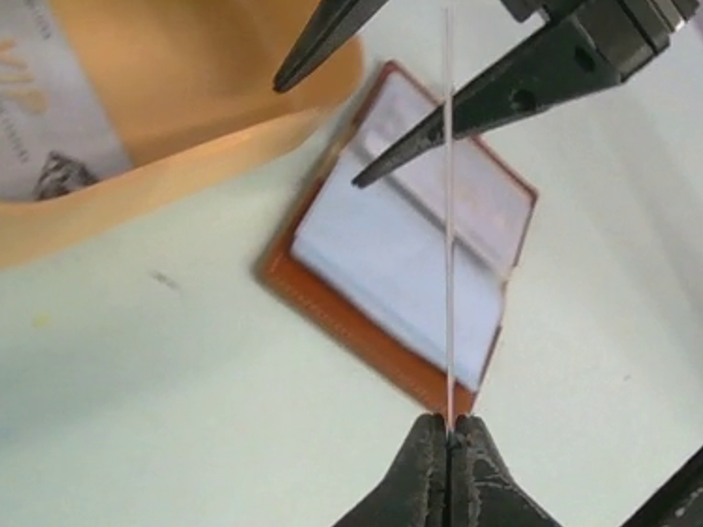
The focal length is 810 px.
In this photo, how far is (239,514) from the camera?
25.1 cm

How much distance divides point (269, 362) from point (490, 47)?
269mm

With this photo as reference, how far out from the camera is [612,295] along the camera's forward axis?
43.1 centimetres

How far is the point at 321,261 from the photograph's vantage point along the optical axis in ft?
1.003

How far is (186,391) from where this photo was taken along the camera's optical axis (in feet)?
0.858

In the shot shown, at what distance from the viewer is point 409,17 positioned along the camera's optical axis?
436 mm

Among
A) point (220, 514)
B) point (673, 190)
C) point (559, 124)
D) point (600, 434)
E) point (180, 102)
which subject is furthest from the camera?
point (673, 190)

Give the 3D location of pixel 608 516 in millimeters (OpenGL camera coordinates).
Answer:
(117, -116, -348)

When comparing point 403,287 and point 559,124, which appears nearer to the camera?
point 403,287

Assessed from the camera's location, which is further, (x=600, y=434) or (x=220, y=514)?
(x=600, y=434)

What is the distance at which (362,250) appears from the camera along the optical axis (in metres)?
0.322

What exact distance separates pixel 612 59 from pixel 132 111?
171mm

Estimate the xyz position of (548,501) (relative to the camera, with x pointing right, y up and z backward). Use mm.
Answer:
(84, -102, -330)

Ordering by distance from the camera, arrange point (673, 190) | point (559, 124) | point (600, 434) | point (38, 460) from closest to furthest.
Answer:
1. point (38, 460)
2. point (600, 434)
3. point (559, 124)
4. point (673, 190)

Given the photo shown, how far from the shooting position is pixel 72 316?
253mm

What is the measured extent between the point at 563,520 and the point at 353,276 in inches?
5.49

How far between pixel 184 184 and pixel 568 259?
22.3cm

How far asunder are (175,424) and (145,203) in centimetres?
7.1

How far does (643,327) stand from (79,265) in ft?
1.004

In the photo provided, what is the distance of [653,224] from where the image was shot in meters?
0.497

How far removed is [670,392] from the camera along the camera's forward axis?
424 millimetres

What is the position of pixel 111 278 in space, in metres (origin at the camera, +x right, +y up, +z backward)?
(-0.074, -0.005, -0.267)

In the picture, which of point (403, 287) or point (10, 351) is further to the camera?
point (403, 287)
